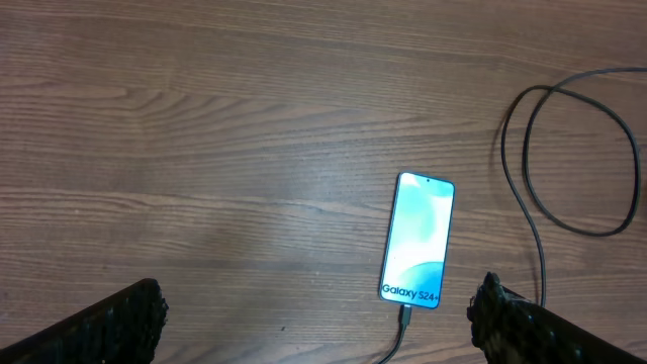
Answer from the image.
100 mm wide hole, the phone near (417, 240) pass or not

yes

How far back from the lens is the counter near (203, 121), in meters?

0.391 m

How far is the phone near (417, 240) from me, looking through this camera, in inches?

15.8 in

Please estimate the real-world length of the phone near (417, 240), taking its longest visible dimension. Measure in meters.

0.156 m

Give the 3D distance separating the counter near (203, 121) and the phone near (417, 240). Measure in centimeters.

29.4 cm

